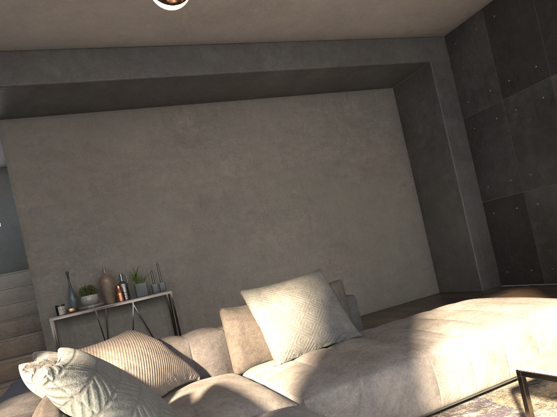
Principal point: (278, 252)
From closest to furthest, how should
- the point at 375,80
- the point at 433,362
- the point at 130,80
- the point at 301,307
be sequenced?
the point at 433,362
the point at 301,307
the point at 130,80
the point at 375,80

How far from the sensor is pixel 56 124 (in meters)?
4.74

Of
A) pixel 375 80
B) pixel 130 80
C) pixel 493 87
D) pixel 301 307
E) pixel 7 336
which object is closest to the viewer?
pixel 301 307

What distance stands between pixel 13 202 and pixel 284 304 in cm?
487

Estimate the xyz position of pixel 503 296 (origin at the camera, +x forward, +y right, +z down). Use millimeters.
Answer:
(5010, 2346, 457)

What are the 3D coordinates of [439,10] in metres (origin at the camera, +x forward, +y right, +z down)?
(4.99, 1.68, -2.52)

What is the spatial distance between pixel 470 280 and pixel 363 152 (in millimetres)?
2035

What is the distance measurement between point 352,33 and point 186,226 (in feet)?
8.87

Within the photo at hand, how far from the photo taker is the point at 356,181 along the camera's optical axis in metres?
5.95

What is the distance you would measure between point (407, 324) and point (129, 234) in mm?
3208

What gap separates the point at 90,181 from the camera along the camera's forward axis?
15.8ft

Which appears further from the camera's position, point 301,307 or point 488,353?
point 301,307

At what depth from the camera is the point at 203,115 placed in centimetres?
530

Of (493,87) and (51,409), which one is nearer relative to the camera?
(51,409)

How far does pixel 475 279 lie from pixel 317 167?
2.28 metres

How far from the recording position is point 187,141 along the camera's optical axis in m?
5.21

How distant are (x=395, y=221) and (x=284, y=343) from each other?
4.00 meters

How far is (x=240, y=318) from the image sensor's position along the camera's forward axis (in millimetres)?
2655

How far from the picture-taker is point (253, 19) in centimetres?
434

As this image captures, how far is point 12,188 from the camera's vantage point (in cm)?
454

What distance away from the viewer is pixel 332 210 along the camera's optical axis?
19.0ft

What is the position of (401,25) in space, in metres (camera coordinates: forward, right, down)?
(5.17, 1.32, -2.44)

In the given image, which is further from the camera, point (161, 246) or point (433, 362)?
point (161, 246)
